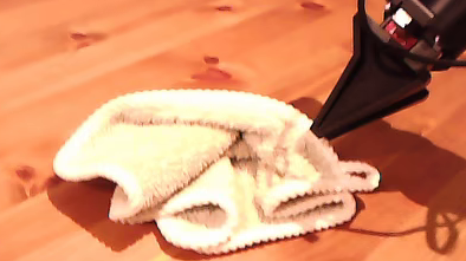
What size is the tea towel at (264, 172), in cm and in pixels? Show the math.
True size ≈ 23.3 cm
Endpoints: (54, 172), (379, 172)
Size in pixels = 379 - 54 = 325 px
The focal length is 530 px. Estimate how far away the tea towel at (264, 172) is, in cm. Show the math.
Depth = focal length × true size / size in pixels = 530 × 23.3 / 325 = 38.0 cm
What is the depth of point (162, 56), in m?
0.522
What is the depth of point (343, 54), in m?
0.570
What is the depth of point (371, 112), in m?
0.365
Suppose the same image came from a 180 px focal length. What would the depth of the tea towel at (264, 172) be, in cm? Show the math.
Depth = focal length × true size / size in pixels = 180 × 23.3 / 325 = 12.9 cm
